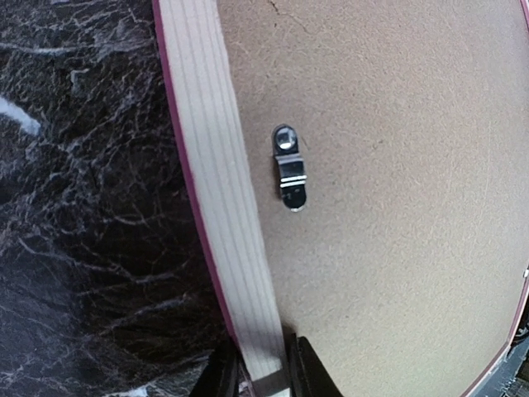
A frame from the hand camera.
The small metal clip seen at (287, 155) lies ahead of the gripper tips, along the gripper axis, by 2.2 cm.
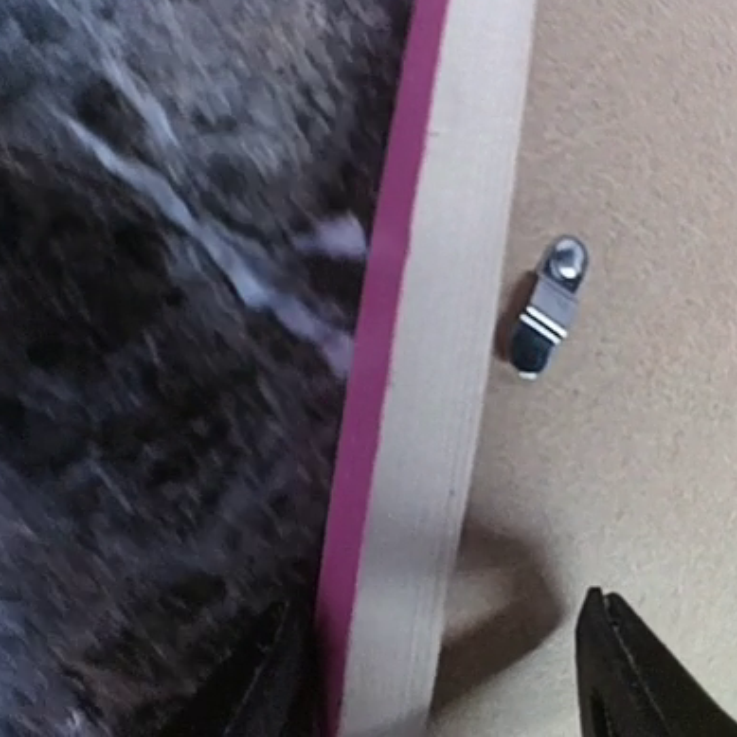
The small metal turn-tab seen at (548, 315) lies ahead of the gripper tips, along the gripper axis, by 3.4 cm.
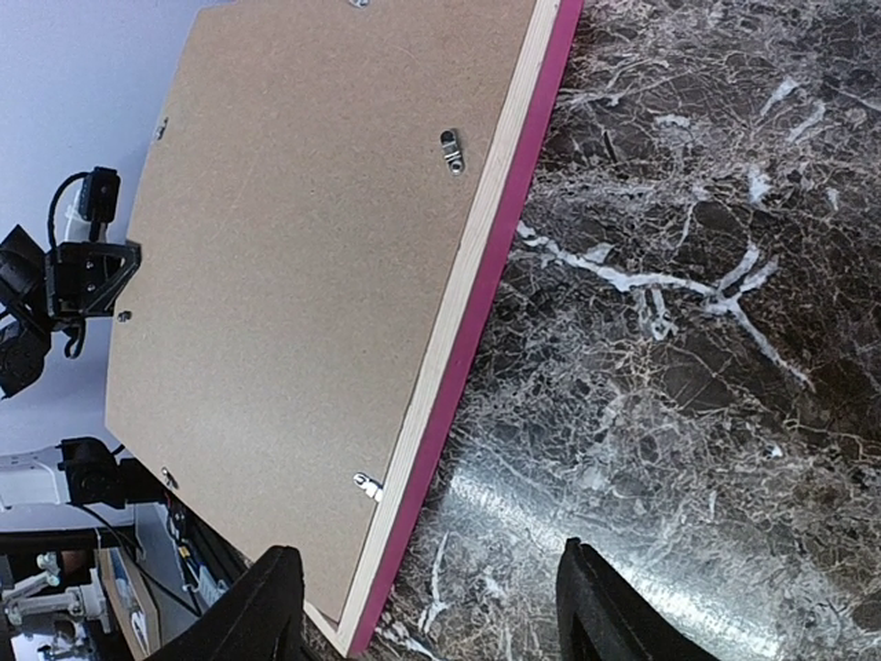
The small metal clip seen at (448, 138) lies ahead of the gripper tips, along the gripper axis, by 17.8 cm.
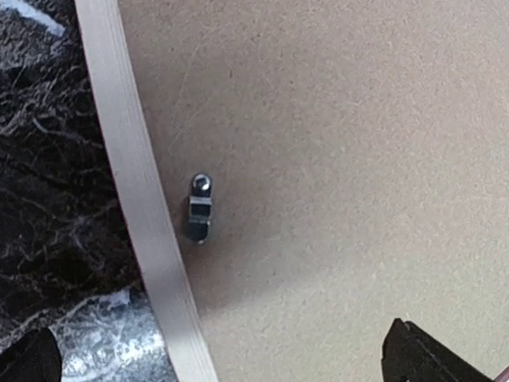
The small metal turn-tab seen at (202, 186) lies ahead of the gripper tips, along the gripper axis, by 5.9 cm.
